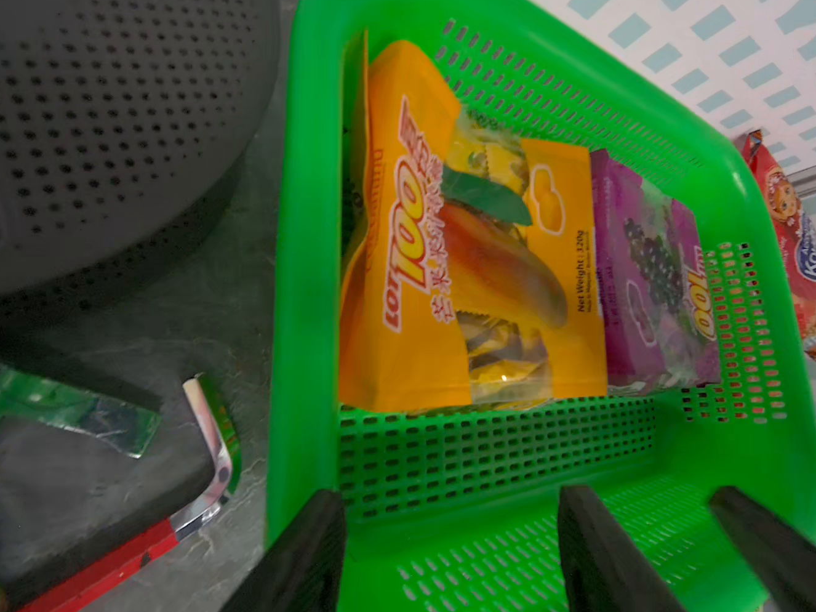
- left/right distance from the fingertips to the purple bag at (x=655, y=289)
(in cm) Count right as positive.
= 14.1
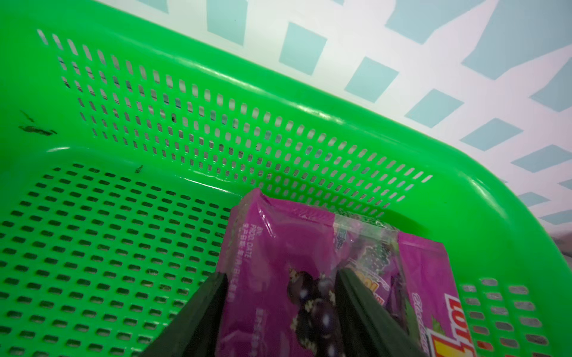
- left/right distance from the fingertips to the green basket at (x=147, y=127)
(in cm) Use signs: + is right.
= -10.0
